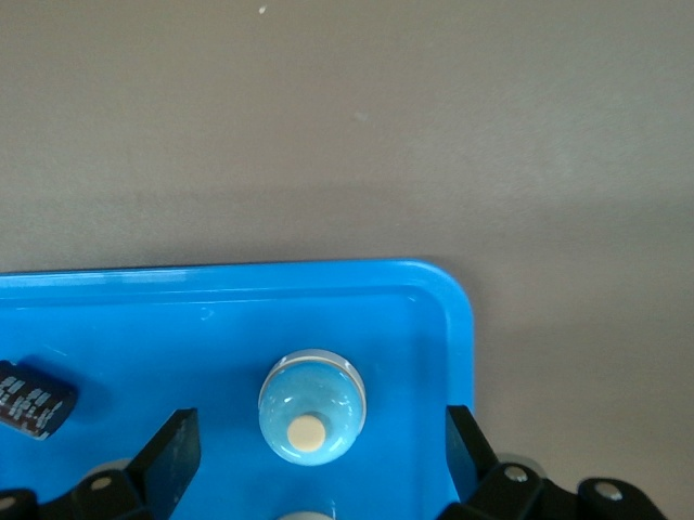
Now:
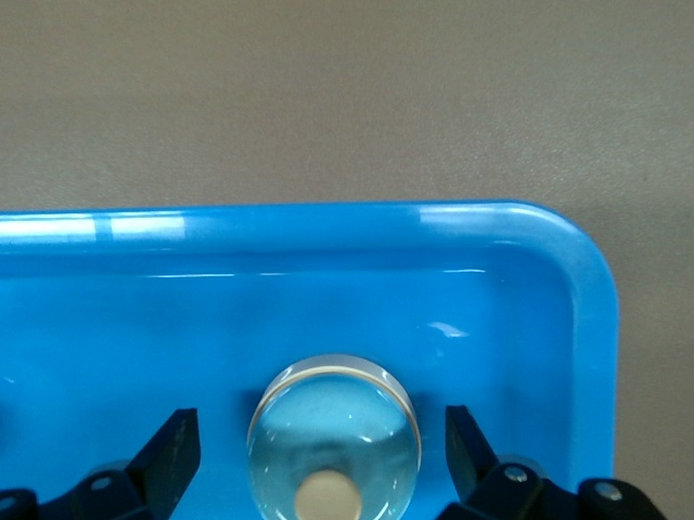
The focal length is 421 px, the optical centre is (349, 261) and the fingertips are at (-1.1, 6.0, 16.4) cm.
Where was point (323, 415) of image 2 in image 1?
[304, 385]
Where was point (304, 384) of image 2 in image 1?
[292, 367]
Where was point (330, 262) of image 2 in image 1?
[305, 292]
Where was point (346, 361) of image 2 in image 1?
[318, 353]
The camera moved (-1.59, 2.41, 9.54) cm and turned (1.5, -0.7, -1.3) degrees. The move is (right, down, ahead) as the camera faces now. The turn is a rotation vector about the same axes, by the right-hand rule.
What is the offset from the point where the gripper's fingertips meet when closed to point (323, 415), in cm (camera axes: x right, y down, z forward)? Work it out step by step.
Match in image 1: (304, 385)
Lens distortion: small, but the point shifts too little to triangulate reliably
Estimated depth ≈ 13.4 cm
Right of the camera = (x − centre x) × depth ÷ focal length = (323 − 349) × 13.4 ÷ 421 = -0.8 cm
Down from the camera = (y − centre y) × depth ÷ focal length = (415 − 261) × 13.4 ÷ 421 = 4.9 cm
Offset = (right, down, depth) − fingertips = (-0.8, 4.9, 13.4) − (-1.1, 6.0, 16.4) = (0.3, -1.1, -3.0) cm
Would the fingertips close on that exact spot? maybe
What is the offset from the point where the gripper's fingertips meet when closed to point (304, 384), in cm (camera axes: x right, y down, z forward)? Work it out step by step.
Match in image 1: (292, 367)
Lens distortion: small
Corrected for the turn = (292, 367) rotated by (-1.5, 0.7, 1.3) degrees = (294, 377)
Shift in x = 294 − 304 = -10 px
Pixels from centre = 294 − 349 = -55 px
Depth = (focal length × move right − pixels from centre × move ahead) ÷ shift = (421 × (-1.59) − (-55) × 9.54) ÷ (-10) = (-669.39 − (-524.7)) ÷ (-10) = -144.69 ÷ (-10) = 14.5 cm
Right of the camera = (x − centre x) × depth ÷ focal length = (304 − 349) × 14.5 ÷ 421 = -1.5 cm
Down from the camera = (y − centre y) × depth ÷ focal length = (384 − 261) × 14.5 ÷ 421 = 4.2 cm
Offset = (right, down, depth) − fingertips = (-1.5, 4.2, 14.5) − (-1.1, 6.0, 16.4) = (-0.4, -1.8, -1.9) cm
Would the fingertips close on that exact spot? no
